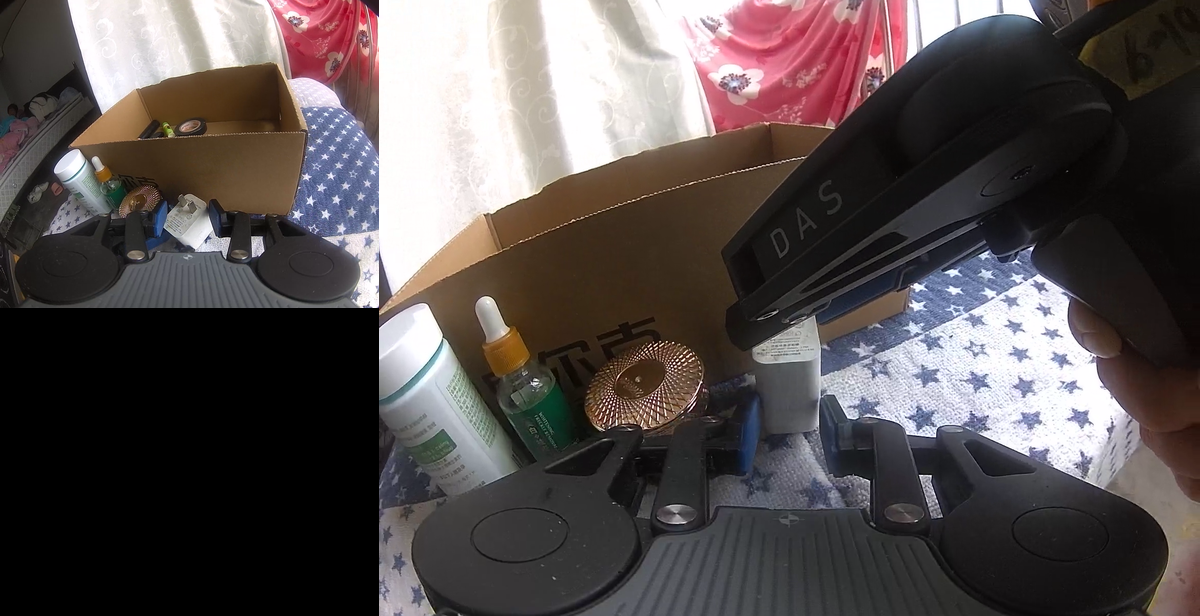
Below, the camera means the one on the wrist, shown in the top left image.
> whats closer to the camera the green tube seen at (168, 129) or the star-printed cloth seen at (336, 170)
The star-printed cloth
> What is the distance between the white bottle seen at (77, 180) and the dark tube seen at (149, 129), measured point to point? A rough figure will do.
Approx. 22 cm
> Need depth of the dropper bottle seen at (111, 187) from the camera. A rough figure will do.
Approx. 22 cm
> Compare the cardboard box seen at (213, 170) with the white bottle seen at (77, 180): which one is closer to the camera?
The cardboard box
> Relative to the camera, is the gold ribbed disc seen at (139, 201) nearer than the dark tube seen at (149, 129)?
Yes
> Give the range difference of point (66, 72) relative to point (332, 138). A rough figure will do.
Approx. 151 cm
